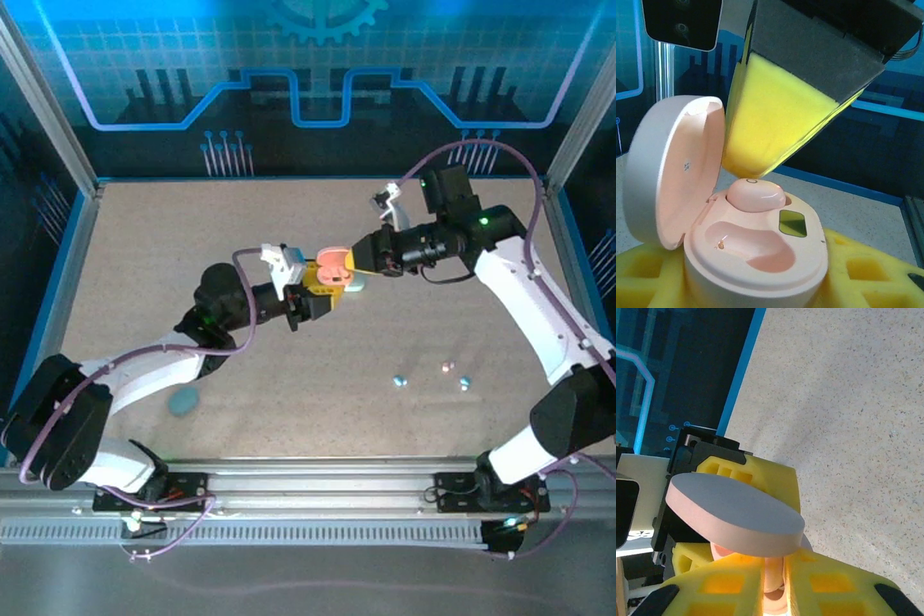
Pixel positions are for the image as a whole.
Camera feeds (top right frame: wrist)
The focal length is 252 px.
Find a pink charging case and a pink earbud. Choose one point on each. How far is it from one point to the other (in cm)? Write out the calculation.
Pink charging case: pixel (759, 263), depth ≈ 6.4 cm
Pink earbud: pixel (754, 194), depth ≈ 8.3 cm
Offset across the image ≈ 1.5 cm
Depth offset = 8.3 - 6.4 = 1.9 cm
Total distance = √(offset across the image² + depth offset²) = √(1.5² + 1.9²) = 2.4 cm
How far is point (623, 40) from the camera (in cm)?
60.8
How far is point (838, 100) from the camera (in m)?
0.082
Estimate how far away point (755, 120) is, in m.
0.084
